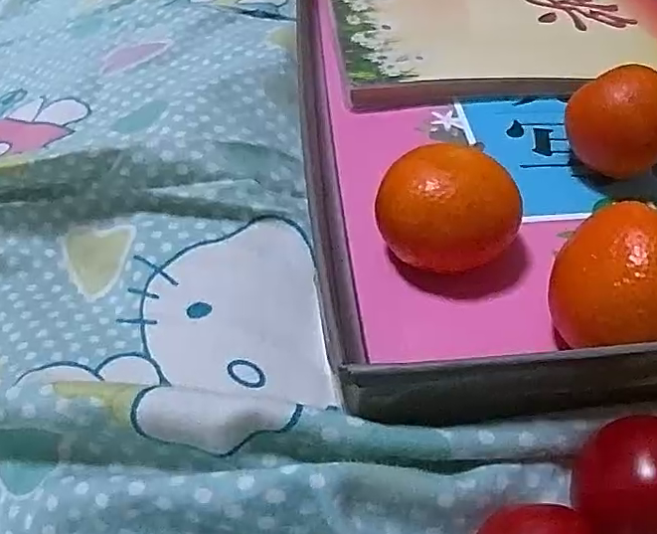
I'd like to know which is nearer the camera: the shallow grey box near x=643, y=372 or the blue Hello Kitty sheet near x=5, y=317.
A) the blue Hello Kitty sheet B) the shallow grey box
B
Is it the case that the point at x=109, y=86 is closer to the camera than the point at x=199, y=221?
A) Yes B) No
B
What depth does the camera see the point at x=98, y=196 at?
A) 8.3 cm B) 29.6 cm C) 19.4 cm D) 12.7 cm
C
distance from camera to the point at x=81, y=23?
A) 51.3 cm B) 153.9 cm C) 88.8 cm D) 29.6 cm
D
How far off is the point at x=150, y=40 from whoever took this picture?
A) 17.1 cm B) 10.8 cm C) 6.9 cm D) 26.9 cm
D
